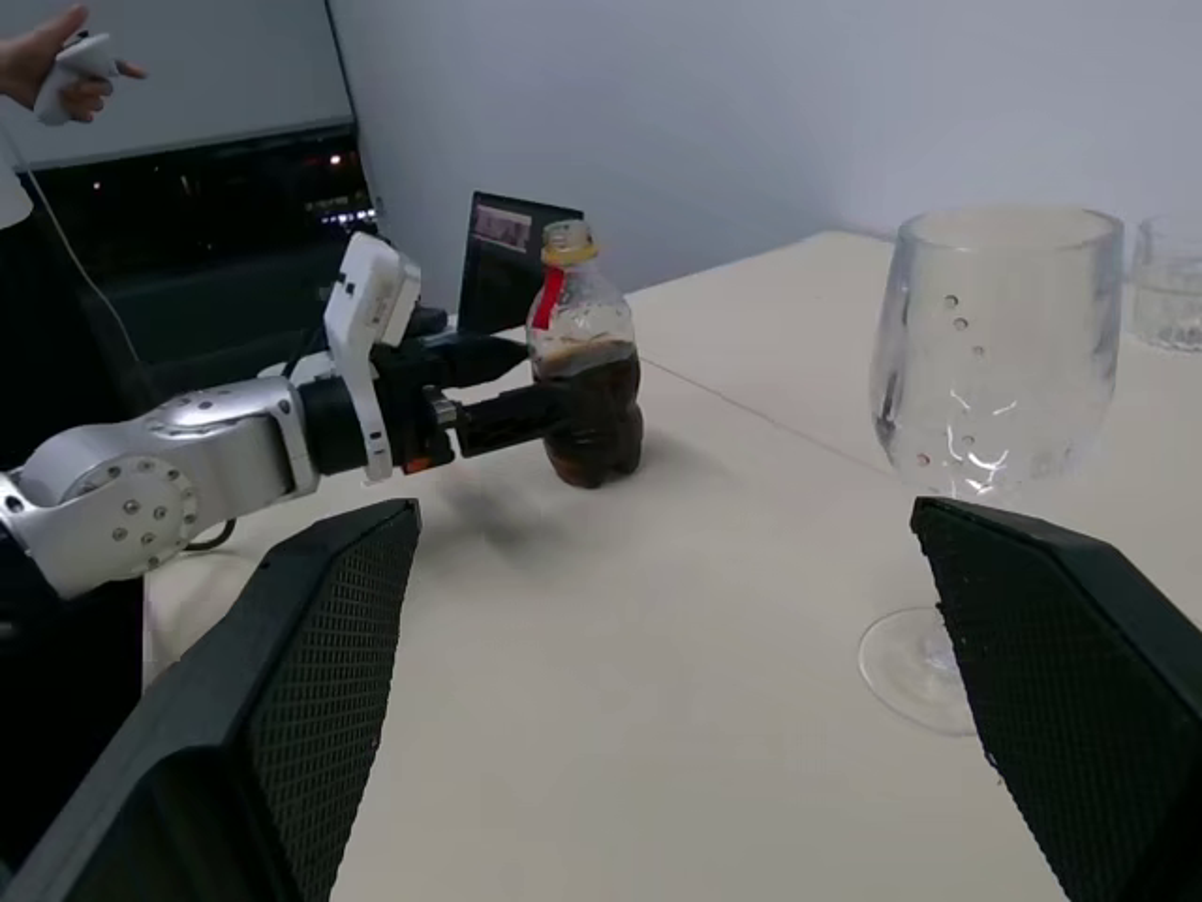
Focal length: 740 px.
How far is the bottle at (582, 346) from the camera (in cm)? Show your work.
Real size ≈ 15.0 cm
Opposite edges: (563, 221), (603, 481)
Size in pixels = √((603 - 563)² + (481 - 221)²) = 263 px
Depth = focal length · real size / size in pixels = 740 · 15.0 / 263 = 42.2 cm
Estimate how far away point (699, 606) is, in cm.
34.7
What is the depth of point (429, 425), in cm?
35.9
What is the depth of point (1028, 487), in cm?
21.6
